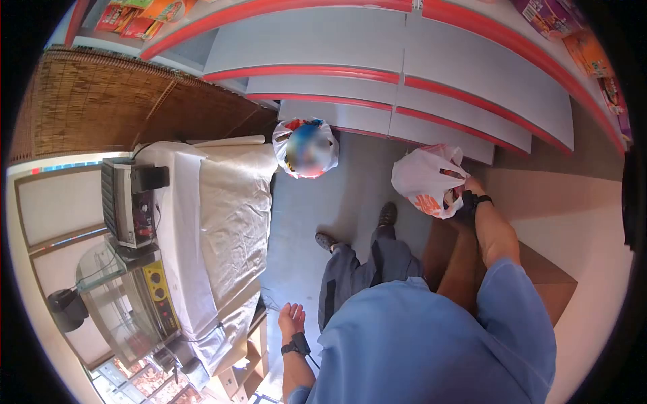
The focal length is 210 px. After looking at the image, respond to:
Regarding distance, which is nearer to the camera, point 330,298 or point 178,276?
point 330,298

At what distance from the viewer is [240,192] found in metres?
1.04

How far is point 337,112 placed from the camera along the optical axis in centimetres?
112.7

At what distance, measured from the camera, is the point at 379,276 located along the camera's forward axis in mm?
503

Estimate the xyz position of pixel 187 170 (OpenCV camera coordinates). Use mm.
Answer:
(-497, -103, 642)

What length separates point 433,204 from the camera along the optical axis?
82.1 centimetres

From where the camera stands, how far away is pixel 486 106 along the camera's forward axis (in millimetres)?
515

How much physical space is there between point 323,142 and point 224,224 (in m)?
0.67

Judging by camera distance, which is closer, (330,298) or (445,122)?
(330,298)

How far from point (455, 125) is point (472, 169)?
628 mm

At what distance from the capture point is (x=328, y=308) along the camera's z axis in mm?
558

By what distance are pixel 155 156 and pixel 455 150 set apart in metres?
1.27

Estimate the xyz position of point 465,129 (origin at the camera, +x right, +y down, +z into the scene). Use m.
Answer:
(0.590, -0.288, 0.673)

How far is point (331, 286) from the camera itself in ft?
2.20

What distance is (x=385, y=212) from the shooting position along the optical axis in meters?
1.33

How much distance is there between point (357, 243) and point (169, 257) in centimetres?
111.8

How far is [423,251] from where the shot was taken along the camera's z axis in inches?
48.26

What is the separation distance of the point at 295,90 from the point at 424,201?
770 mm

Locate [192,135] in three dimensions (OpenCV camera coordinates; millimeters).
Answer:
(-786, -386, 1034)

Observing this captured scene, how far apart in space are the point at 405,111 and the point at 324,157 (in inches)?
20.93
